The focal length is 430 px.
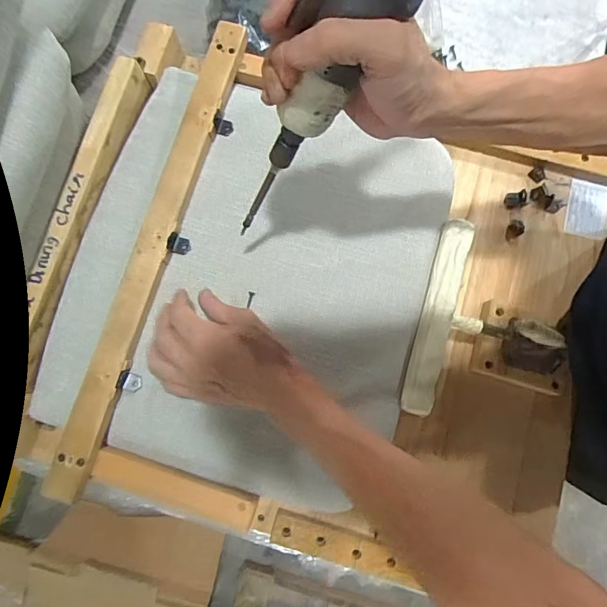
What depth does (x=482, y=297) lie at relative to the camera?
514mm

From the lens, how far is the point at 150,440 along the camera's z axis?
1.452 ft

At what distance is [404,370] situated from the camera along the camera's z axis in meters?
0.439

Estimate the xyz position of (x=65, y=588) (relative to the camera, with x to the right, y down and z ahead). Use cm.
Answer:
(-55.1, 66.0, 99.1)

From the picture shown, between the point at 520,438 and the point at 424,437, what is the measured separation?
10.8 centimetres

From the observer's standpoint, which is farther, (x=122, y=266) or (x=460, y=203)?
(x=460, y=203)

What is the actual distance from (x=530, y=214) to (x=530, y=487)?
32.2 centimetres

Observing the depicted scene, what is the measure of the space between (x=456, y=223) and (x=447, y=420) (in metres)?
0.225

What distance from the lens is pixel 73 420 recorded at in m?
0.420

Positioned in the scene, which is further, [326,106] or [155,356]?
[155,356]

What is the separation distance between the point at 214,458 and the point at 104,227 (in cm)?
27.6

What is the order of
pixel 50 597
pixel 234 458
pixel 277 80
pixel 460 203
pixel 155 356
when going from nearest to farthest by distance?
pixel 277 80 < pixel 155 356 < pixel 234 458 < pixel 460 203 < pixel 50 597

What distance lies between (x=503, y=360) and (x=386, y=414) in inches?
6.12

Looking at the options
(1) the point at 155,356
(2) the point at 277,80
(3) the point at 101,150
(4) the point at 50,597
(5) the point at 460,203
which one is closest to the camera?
(2) the point at 277,80

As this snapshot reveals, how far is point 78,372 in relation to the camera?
45.2 cm

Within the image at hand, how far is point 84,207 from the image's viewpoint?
47.8 cm

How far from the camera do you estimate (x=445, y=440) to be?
1.618 ft

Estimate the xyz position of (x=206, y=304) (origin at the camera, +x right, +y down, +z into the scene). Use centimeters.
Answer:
(-9.2, 0.1, 40.6)

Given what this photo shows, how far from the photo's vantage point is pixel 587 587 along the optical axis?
232 millimetres

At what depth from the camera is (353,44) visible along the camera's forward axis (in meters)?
0.229

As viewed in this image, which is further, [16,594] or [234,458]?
[16,594]

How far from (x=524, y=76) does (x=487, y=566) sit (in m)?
0.302

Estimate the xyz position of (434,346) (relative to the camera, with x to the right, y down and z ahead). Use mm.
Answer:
(134, 44, 439)
